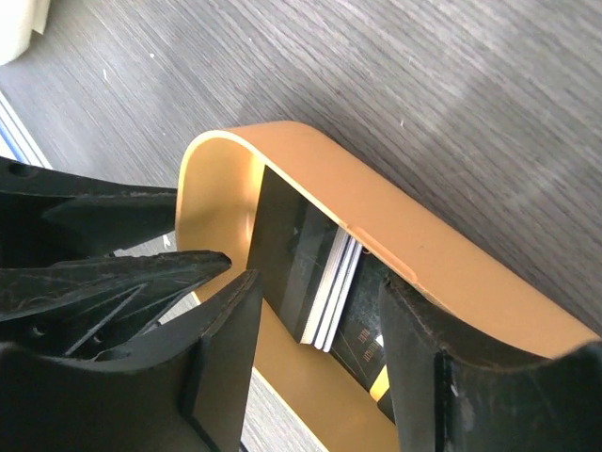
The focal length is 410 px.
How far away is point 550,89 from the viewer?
108 mm

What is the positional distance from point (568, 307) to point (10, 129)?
1.925 feet

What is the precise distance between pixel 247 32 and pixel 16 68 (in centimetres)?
35.5

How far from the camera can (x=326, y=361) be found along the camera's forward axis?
191 mm

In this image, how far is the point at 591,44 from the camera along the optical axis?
0.324 ft

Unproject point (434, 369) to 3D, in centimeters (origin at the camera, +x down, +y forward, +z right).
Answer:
(2.6, 7.2, 2.4)

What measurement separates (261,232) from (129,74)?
0.500 ft

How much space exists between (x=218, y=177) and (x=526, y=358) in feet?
0.476

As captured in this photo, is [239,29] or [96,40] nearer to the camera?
[239,29]

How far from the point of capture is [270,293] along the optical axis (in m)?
0.202

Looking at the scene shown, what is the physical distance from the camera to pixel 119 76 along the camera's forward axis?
277mm

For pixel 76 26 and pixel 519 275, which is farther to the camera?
pixel 76 26

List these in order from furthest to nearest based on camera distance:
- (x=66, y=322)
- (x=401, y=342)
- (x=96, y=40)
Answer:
(x=96, y=40), (x=66, y=322), (x=401, y=342)

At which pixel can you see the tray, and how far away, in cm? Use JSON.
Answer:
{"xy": [422, 255], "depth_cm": 12.1}

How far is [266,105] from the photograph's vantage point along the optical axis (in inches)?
7.42

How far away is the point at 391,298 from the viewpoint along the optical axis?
0.120 m

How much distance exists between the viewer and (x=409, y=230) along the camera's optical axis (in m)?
0.129

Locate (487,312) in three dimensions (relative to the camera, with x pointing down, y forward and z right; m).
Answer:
(0.024, 0.111, 0.052)
